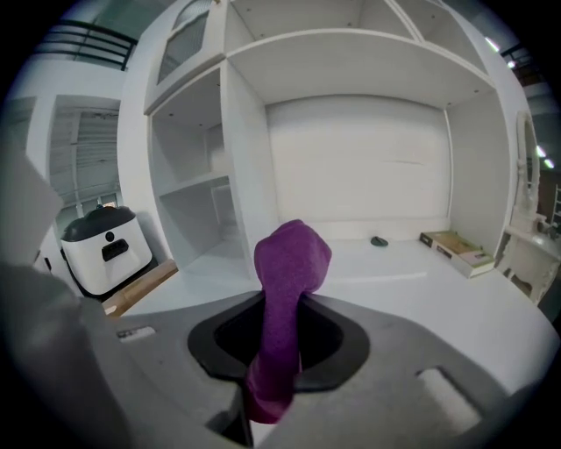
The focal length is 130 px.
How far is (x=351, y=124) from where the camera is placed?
0.326 metres

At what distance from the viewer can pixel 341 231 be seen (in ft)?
1.377

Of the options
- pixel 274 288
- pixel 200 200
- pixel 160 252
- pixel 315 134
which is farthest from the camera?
pixel 160 252

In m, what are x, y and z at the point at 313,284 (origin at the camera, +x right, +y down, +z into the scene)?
(0.025, 0.047, 0.100)

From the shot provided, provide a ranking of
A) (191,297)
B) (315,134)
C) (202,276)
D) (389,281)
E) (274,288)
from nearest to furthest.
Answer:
(274,288) → (389,281) → (191,297) → (202,276) → (315,134)

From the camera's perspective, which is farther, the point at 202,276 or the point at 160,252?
the point at 160,252

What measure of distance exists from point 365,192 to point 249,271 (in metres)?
0.412

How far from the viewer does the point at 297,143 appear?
1.267 ft

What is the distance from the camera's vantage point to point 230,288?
0.281 m

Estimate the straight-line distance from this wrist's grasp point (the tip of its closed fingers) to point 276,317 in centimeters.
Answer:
2.5

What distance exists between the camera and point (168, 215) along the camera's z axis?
0.312 meters

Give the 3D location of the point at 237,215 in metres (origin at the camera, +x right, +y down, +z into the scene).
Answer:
(-0.082, -0.019, 0.235)

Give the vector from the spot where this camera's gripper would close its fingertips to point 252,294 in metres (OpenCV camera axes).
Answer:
(-0.016, 0.000, -0.011)

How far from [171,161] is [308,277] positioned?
0.472 m

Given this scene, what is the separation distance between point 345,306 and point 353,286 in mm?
213

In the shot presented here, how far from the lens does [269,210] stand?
1.222 feet

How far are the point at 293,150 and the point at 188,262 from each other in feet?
1.636

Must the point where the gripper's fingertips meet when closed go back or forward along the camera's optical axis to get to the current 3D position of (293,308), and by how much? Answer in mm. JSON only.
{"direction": "back", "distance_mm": 18}

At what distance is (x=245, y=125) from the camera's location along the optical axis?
0.239m

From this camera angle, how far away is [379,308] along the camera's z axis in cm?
17.8

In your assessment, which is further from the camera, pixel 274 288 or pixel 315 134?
pixel 315 134

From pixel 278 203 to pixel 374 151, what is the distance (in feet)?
1.197

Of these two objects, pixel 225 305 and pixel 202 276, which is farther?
pixel 202 276

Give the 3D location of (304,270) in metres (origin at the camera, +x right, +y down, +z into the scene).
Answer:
(0.018, 0.035, 0.100)

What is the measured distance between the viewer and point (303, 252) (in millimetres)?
104

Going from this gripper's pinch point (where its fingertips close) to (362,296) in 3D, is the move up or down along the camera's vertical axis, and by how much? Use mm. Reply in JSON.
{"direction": "down", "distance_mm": 82}

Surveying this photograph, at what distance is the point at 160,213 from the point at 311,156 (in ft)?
1.575
